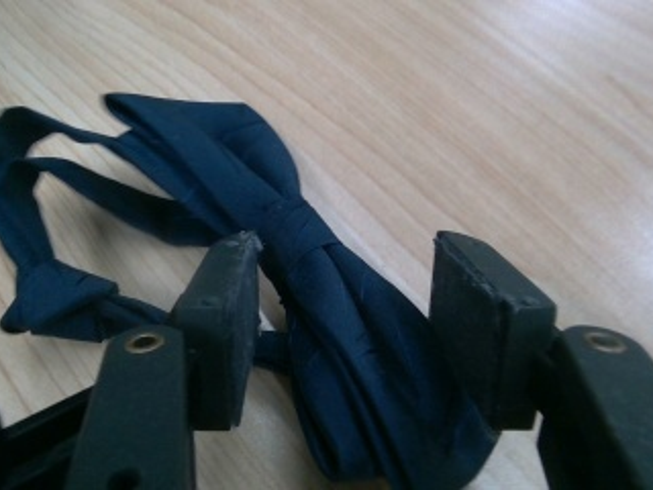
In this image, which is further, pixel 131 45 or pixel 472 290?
pixel 131 45

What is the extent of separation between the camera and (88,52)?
0.165 m

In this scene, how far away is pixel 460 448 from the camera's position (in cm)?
8.5

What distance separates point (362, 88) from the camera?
0.162m

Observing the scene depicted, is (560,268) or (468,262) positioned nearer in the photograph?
(468,262)

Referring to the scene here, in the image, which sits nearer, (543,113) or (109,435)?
(109,435)

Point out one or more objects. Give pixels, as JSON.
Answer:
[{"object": "dark blue bow tie", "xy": [288, 246]}]

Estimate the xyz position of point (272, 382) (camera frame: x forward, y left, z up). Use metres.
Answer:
(0.094, 0.012, -0.029)

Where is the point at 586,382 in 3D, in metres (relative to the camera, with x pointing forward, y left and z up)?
(0.060, -0.035, -0.018)

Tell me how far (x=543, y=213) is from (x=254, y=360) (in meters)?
0.099

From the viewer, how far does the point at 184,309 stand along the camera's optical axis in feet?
0.225

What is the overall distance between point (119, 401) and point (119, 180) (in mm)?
92

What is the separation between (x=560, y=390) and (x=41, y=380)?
11.0cm

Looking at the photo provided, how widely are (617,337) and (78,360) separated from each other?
11.0 cm

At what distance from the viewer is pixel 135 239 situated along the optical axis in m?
0.122

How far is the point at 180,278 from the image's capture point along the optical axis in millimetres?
117

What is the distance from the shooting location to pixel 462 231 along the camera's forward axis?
0.133 m

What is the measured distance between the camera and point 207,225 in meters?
0.109
